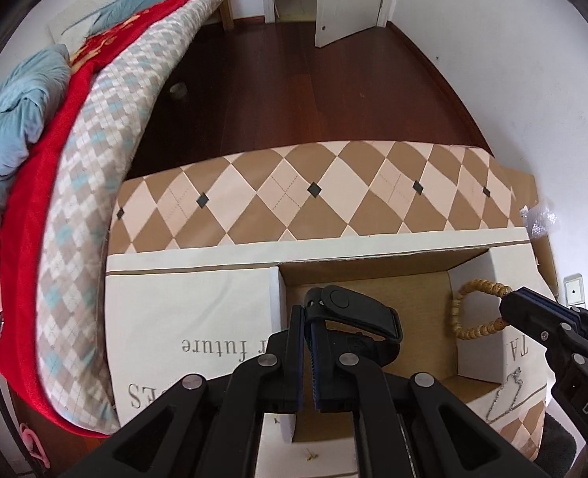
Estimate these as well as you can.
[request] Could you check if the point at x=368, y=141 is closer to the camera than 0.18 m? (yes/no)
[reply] no
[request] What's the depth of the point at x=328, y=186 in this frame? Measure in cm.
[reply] approximately 25.3 cm
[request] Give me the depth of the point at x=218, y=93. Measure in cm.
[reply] approximately 95.9 cm
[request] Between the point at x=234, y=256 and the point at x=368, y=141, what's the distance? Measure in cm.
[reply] approximately 21.1 cm
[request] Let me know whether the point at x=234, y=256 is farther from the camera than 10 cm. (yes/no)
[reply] yes
